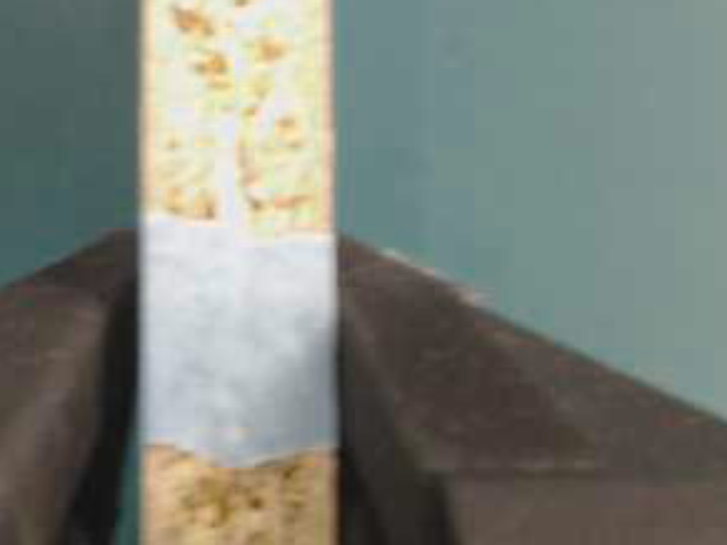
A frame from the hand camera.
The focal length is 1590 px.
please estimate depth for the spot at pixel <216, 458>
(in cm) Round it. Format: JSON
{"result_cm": 15}

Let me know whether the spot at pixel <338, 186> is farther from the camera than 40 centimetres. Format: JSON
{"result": false}

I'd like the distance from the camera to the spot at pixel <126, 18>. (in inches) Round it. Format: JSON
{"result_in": 7}

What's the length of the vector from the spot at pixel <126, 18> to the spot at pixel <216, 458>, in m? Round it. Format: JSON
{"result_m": 0.06}

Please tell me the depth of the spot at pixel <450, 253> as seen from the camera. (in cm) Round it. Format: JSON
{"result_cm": 19}

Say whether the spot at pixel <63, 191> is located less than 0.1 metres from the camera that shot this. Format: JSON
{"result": false}

